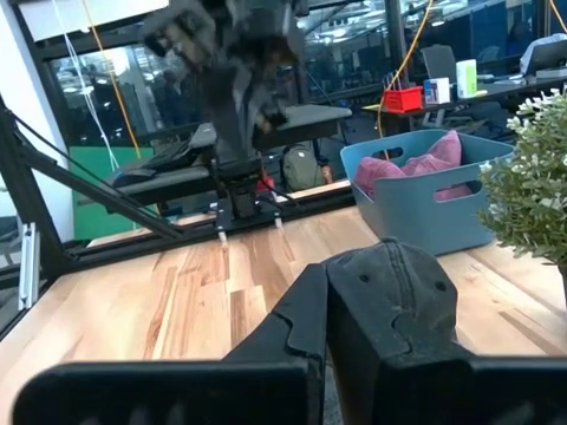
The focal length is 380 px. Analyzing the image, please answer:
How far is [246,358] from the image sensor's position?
5.6 centimetres

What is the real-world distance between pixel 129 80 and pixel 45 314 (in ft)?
10.25

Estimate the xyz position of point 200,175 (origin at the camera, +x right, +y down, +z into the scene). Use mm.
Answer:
(-228, -102, 1056)

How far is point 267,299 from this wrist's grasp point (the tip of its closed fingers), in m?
0.40

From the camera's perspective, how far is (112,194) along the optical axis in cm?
70.1

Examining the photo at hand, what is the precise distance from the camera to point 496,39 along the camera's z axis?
10.309 feet

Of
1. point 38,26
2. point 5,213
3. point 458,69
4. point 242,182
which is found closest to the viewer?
point 242,182

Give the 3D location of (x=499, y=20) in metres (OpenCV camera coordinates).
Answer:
(1.787, -1.591, 3.103)

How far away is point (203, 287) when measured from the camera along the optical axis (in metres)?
0.56

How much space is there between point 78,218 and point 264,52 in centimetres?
280.3

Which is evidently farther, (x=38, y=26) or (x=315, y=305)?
(x=38, y=26)

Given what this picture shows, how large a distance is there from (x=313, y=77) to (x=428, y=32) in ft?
3.35

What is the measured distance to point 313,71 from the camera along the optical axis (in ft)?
10.91

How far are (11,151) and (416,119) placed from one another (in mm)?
2012

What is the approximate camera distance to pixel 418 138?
691 millimetres

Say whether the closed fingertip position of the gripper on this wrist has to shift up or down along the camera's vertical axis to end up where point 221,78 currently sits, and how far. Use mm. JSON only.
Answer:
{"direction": "up", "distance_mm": 147}

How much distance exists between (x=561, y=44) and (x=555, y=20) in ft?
3.57

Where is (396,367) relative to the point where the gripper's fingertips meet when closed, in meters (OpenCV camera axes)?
(0.003, 0.004, -0.053)

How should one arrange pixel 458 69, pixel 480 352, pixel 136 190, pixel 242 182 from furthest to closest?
pixel 458 69
pixel 136 190
pixel 242 182
pixel 480 352

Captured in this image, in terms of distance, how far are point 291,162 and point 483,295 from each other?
287.8 centimetres

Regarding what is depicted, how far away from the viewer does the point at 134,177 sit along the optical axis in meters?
1.06

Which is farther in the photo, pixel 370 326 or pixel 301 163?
pixel 301 163

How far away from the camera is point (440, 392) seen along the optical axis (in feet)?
0.14

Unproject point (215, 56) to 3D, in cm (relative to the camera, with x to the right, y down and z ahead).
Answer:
(-6.4, -14.8, 36.2)

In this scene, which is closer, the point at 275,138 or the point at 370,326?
the point at 370,326

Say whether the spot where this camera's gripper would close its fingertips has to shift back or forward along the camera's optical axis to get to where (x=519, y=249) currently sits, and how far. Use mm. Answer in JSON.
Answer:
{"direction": "forward", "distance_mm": 185}

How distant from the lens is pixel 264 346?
61mm
